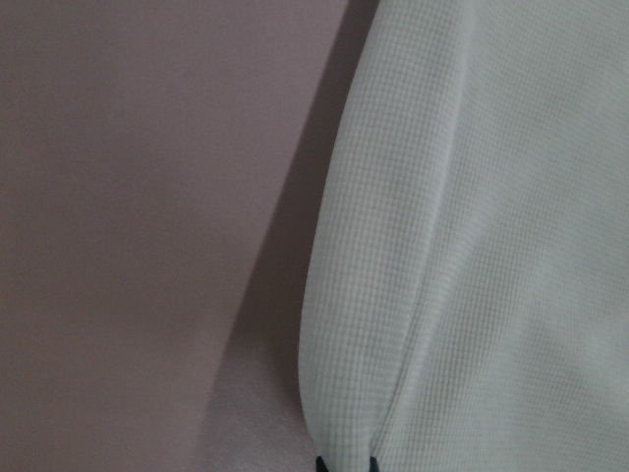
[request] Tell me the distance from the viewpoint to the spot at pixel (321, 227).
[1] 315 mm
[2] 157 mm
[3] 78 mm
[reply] 2
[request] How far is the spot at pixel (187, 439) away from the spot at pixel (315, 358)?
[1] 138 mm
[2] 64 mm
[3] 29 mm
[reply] 2
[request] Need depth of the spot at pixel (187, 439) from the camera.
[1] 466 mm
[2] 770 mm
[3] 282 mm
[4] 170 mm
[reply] 4
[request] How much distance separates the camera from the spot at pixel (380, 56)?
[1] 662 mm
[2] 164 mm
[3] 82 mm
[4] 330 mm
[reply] 2
